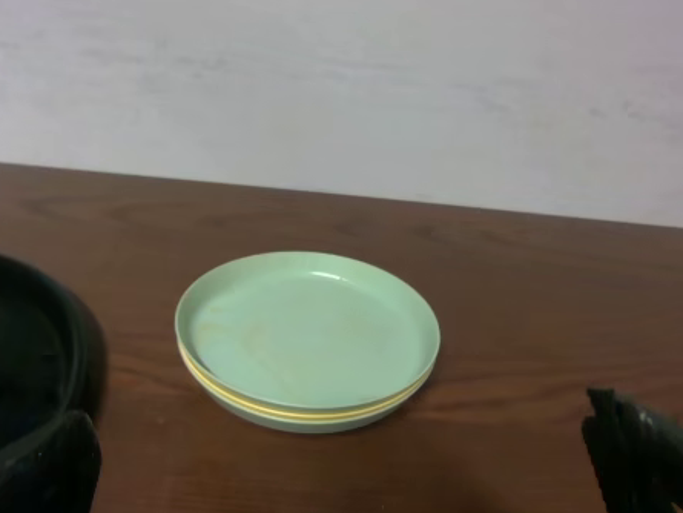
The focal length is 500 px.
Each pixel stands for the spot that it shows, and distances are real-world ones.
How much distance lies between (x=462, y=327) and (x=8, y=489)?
1.209 ft

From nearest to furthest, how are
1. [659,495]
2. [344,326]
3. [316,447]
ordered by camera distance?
[659,495] → [316,447] → [344,326]

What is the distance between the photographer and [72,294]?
0.392 meters

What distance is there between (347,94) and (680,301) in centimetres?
39.3

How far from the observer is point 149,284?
0.413 metres

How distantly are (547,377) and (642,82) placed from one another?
0.370 meters

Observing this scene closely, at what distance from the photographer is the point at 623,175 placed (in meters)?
0.595

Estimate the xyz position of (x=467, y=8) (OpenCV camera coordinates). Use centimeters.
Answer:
(12.8, -25.2, 50.9)

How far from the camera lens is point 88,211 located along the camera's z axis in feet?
1.674

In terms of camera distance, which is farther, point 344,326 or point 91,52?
point 91,52

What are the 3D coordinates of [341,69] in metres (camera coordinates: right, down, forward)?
(0.000, -0.202, 0.540)

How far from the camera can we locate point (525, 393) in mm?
348

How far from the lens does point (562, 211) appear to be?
2.030ft

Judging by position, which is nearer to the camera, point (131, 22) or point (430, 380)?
point (430, 380)

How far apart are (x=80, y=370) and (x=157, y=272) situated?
138 millimetres

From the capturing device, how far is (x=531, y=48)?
1.730 feet

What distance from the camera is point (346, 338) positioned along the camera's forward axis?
0.370m

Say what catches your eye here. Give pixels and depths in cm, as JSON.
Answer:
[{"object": "plates", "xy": [307, 343], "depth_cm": 36.1}]
